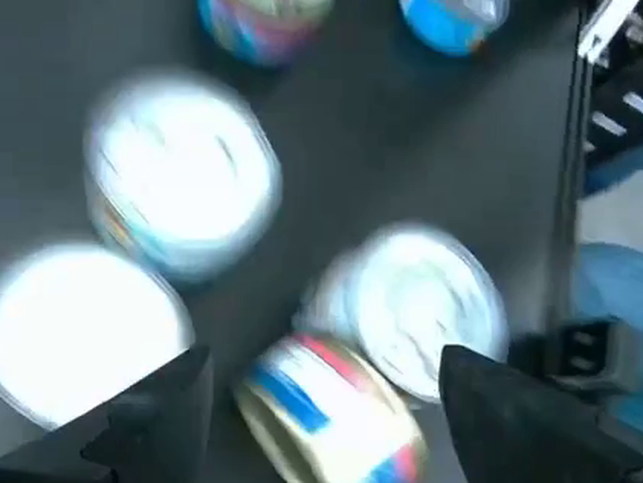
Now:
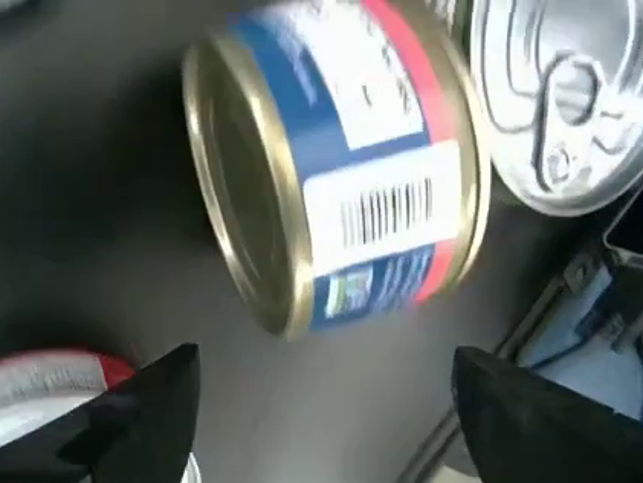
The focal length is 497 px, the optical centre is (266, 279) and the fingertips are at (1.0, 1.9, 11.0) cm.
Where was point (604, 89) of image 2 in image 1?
[448, 330]
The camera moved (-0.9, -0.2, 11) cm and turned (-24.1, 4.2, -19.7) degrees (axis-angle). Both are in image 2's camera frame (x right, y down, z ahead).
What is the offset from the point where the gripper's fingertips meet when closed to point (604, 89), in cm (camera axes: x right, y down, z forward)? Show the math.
Same point in image 1: (448, 330)
Lens distortion: small
Corrected for the turn = (448, 330) rotated by (24.1, -4.2, 19.7) degrees = (420, 175)
Parallax in x = 420 − 604 = -184 px
Pixels from centre = 420 − 266 = 154 px
Depth = (focal length × move right − pixels from centre × move ahead) / parallax = (497 × (-0.9) − 154 × 11) / (-184) = (-447.3 − 1694) / (-184) = -2141.3 / (-184) = 11.6 cm
Right of the camera = (x − centre x) × depth / focal length = (604 − 266) × 11.6 / 497 = 7.9 cm
Down from the camera = (y − centre y) × depth / focal length = (89 − 279) × 11.6 / 497 = -4.4 cm
Offset = (right, down, depth) − fingertips = (7.9, -4.4, 11.6) − (1.0, 1.9, 11.0) = (6.9, -6.3, 0.6) cm
Between the fingers? no
